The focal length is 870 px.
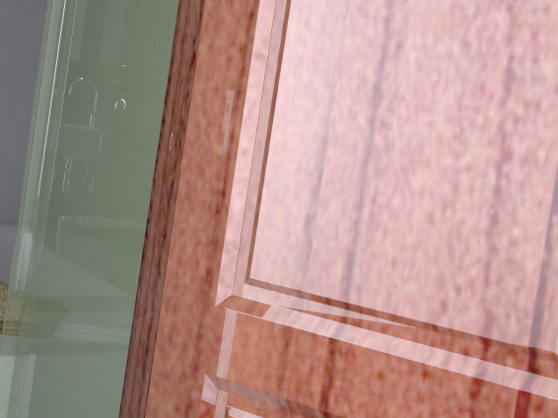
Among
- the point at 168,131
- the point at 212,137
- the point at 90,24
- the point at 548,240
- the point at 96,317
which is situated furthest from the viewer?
the point at 90,24

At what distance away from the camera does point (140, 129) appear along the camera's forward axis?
160cm

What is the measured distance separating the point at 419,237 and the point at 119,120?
33.2 inches

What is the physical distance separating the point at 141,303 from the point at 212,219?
21cm

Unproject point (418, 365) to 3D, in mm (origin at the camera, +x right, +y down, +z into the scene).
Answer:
(159, 178, 1001)

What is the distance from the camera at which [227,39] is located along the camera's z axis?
44.3 inches

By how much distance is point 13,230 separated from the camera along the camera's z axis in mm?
3669

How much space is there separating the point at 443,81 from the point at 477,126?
7 cm

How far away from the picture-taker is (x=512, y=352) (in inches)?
37.6

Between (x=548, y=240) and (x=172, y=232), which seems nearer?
(x=548, y=240)

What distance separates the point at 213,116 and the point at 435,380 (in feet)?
1.42

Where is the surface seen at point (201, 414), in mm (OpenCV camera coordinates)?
(-100, 266, 1153)

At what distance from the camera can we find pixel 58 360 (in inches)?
72.1

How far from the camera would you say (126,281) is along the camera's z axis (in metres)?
1.60

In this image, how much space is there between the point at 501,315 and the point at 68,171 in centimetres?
116

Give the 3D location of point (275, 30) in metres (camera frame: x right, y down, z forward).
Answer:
(0.00, -0.23, 1.10)

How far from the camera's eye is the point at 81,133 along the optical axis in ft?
5.98

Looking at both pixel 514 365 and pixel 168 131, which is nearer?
pixel 514 365

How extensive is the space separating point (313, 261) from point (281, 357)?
13cm

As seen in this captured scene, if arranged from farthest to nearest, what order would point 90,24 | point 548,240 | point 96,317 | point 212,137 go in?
point 90,24 > point 96,317 > point 212,137 > point 548,240

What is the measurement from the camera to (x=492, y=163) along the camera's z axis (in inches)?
37.8

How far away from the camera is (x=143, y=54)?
63.6 inches

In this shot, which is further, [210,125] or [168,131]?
[168,131]
